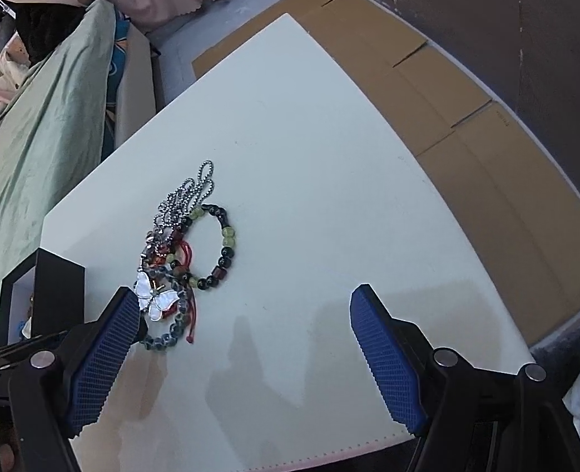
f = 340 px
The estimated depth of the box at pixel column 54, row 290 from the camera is 0.27 meters.
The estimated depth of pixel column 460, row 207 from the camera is 0.59 meters.
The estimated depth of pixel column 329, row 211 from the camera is 0.21 meters.
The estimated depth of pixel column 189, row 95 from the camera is 0.33 meters.
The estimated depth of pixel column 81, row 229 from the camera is 0.35 meters.
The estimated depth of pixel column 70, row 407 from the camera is 0.06 meters.
